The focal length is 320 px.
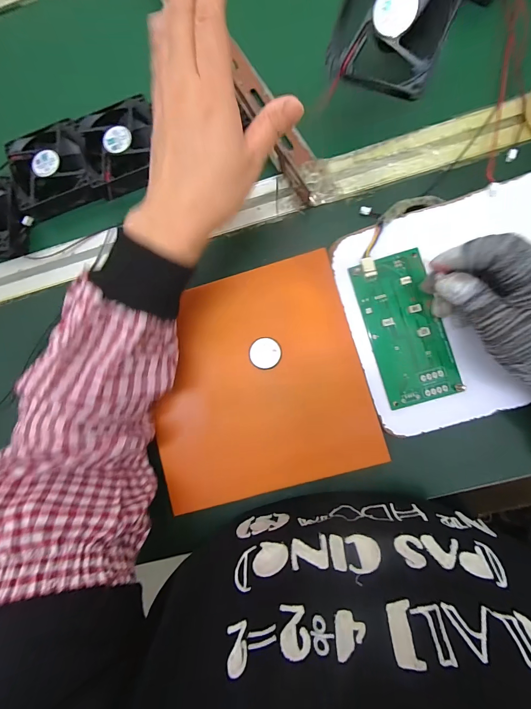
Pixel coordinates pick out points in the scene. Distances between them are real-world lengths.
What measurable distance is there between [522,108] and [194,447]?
0.452 meters

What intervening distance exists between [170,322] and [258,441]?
0.137 meters

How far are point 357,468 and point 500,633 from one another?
0.421 ft

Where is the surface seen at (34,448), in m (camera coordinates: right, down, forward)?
(-0.162, 0.066, 0.224)

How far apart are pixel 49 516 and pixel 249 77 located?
43.4 cm

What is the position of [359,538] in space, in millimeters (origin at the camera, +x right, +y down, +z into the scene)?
(68, 133, 232)

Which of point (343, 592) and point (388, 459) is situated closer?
point (343, 592)

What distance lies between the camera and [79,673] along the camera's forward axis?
18.8cm

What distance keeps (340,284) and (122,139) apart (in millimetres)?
265

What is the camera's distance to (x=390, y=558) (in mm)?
216

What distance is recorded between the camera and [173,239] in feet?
0.705

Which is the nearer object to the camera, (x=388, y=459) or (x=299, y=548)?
(x=299, y=548)

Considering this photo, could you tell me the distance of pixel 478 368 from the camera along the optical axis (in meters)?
0.279

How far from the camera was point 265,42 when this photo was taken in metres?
0.435

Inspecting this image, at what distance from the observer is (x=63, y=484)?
0.226m

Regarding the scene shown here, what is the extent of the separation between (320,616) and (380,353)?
200mm

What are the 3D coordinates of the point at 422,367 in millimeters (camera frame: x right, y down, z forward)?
(140, 11, 285)

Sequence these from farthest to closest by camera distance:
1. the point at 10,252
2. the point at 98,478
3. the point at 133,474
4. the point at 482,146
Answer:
the point at 10,252, the point at 482,146, the point at 133,474, the point at 98,478

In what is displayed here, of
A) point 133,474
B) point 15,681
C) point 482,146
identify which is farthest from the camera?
point 482,146

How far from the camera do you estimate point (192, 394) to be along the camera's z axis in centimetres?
30.8

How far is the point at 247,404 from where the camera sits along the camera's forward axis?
1.008 ft

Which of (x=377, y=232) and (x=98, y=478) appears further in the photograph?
(x=377, y=232)

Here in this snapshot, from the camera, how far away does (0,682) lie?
0.167m
